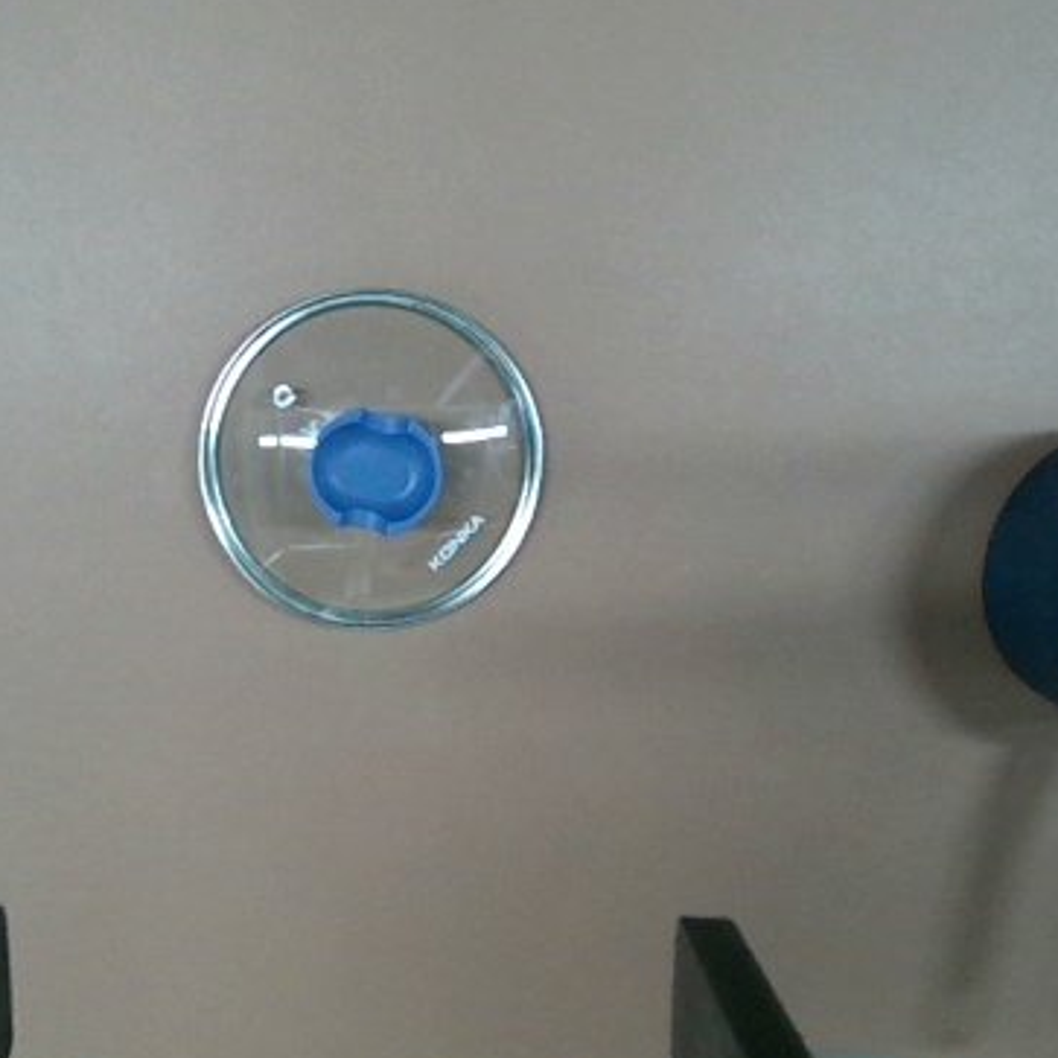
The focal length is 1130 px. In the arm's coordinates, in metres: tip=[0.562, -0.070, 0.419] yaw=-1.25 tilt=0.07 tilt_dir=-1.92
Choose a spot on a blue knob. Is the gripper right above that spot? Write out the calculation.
Blue knob: pixel (377, 470)
Spot straight below the gripper: (353, 570)
Gap right in the image ~ 0.013 m
Gap up in the image ~ 0.055 m
Image right, in the arm's axes = (cos(yaw), sin(yaw)) = (cos(-1.25), sin(-1.25)) = (0.315, -0.949)
Image up, in the arm's axes = (-sin(yaw), cos(yaw)) = (0.949, 0.315)
Move = gap right * image right + gap up * image up = 0.013 * (0.315, -0.949) + 0.055 * (0.949, 0.315) = (0.056, 0.005) m
New position = tip + move = (0.562, -0.070) + (0.056, 0.005) = (0.618, -0.065) m
Length of the move = sqrt(0.056**2 + 0.005**2) = 0.056 m
Lined up (within 0.02 m)? 0.056 >= 0.02, so no
